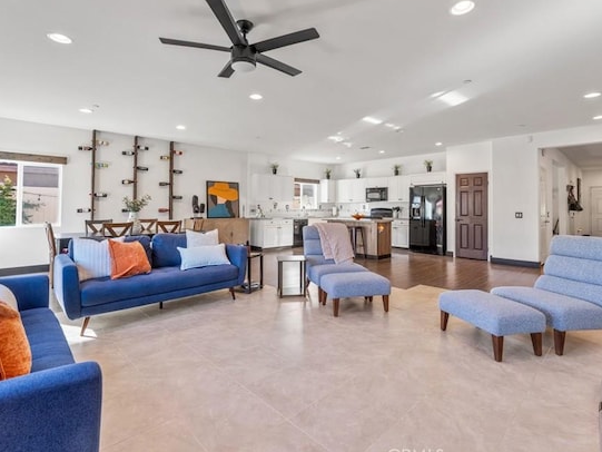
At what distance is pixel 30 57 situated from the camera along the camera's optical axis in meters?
3.21

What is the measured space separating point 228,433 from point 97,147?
629 cm

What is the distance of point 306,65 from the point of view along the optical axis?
3.39 metres

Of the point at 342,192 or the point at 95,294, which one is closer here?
the point at 95,294

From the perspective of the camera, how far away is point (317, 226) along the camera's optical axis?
4.53 metres

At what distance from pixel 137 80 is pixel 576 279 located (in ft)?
16.3

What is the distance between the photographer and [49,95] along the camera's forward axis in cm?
424

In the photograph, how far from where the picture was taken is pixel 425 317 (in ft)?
11.1

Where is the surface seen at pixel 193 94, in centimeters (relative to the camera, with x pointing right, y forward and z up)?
(-142, 423, 173)

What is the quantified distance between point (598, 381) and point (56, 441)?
3.00 metres

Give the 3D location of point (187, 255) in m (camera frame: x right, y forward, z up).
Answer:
(-1.34, 3.79, -0.35)

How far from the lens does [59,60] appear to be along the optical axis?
10.7 ft

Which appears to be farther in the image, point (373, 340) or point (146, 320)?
point (146, 320)

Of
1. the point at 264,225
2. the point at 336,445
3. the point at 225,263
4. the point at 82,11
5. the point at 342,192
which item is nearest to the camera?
the point at 336,445

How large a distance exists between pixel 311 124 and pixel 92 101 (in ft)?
10.9

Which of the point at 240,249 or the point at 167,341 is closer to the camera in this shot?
the point at 167,341

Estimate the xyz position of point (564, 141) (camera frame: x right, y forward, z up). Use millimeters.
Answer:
(4902, 5989, 1558)

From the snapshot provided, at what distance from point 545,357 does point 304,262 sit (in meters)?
2.63

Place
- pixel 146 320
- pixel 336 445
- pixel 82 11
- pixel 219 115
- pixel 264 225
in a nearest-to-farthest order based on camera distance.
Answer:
pixel 336 445 → pixel 82 11 → pixel 146 320 → pixel 219 115 → pixel 264 225

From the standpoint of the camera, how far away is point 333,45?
9.83 ft

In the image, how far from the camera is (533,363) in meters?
2.40

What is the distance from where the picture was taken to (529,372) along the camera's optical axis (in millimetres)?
2272

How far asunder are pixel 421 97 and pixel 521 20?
178 centimetres
